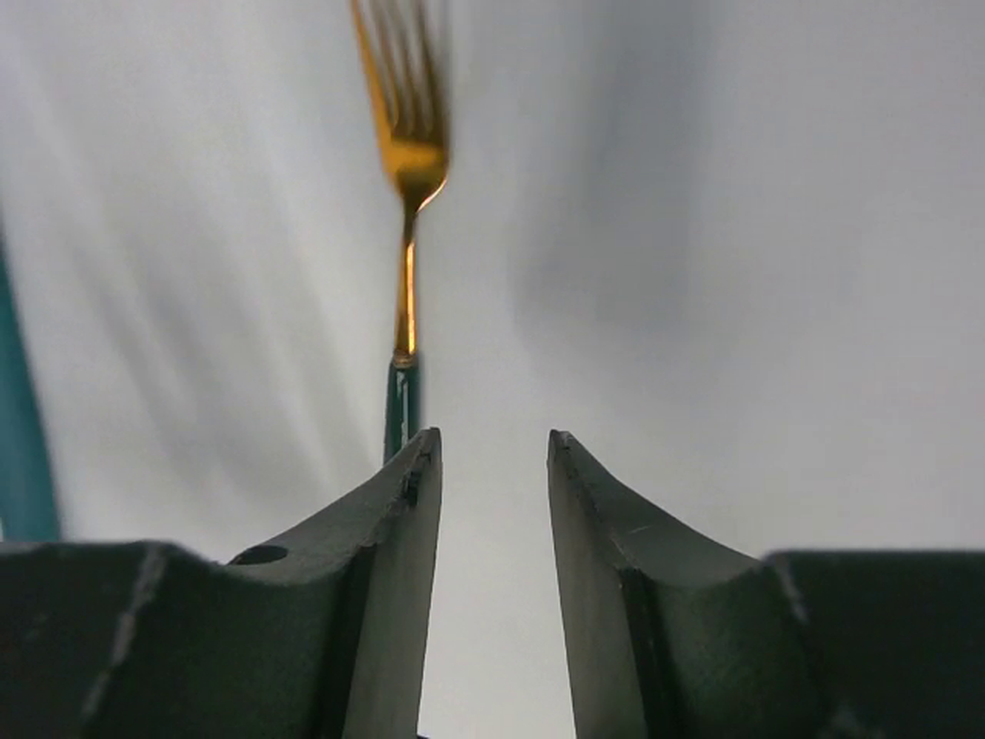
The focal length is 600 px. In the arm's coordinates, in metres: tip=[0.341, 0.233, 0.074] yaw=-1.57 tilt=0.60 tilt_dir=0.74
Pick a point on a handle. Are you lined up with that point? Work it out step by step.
Handle: at (405, 370)
Spot straight below the gripper: (569, 356)
Offset right in the image ≈ -0.063 m
Offset up in the image ≈ -0.016 m
Image right, in the arm's axes = (cos(yaw), sin(yaw)) = (cos(-1.57), sin(-1.57)) = (0.001, -1.000)
Image up, in the arm's axes = (-sin(yaw), cos(yaw)) = (1.000, 0.001)
Move = offset right × image right + offset up × image up = -0.063 × (0.001, -1.000) + (-0.016) × (1.000, 0.001) = (-0.016, 0.063) m
New position = tip + move = (0.341, 0.233) + (-0.016, 0.063) = (0.325, 0.296) m
Distance to move = √((-0.016)² + 0.063²) = 0.065 m
Lined up (within 0.02 m)? 0.065 ≥ 0.02, so no
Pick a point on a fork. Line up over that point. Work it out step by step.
Fork: at (405, 88)
Spot straight below the gripper: (569, 356)
Offset right in the image ≈ -0.051 m
Offset up in the image ≈ 0.079 m
Image right, in the arm's axes = (cos(yaw), sin(yaw)) = (cos(-1.57), sin(-1.57)) = (0.001, -1.000)
Image up, in the arm's axes = (-sin(yaw), cos(yaw)) = (1.000, 0.001)
Move = offset right × image right + offset up × image up = -0.051 × (0.001, -1.000) + 0.079 × (1.000, 0.001) = (0.079, 0.051) m
New position = tip + move = (0.341, 0.233) + (0.079, 0.051) = (0.420, 0.284) m
Distance to move = √(0.079² + 0.051²) = 0.094 m
Lined up before the move (within 0.02 m)? 0.094 ≥ 0.02, so no
